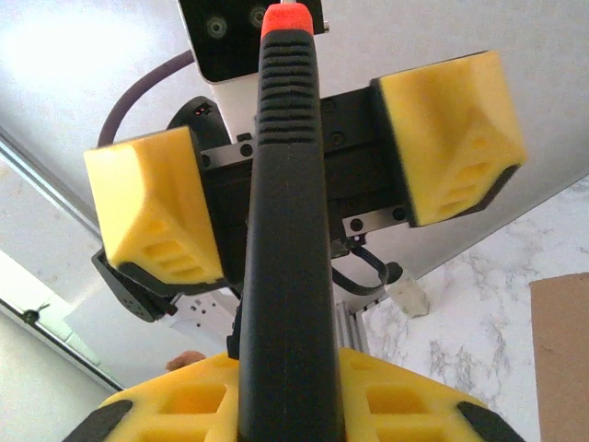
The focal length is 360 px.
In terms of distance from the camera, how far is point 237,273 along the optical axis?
0.151 meters

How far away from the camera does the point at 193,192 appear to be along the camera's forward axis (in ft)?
0.410

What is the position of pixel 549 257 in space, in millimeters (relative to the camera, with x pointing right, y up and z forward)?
(398, -52, 559)

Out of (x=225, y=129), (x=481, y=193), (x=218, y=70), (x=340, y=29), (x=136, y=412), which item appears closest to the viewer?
(x=136, y=412)

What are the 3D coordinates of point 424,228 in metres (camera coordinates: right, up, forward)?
(0.273, -0.010, 0.757)

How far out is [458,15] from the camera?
1.960 ft

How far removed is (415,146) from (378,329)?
63.4 cm

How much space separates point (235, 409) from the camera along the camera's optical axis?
0.064 m

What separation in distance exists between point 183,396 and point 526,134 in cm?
79.2

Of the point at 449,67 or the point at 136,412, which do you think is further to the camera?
the point at 449,67

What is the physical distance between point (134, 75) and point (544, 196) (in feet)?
2.601

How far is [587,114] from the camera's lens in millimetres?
663

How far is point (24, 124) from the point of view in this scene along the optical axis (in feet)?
2.273

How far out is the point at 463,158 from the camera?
9.5 cm

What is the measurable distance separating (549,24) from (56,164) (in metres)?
0.942

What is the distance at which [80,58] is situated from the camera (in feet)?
2.088

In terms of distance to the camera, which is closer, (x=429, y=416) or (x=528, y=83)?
(x=429, y=416)

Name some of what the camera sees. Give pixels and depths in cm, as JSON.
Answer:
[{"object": "brown cardboard panel", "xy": [564, 359], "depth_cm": 27.8}]
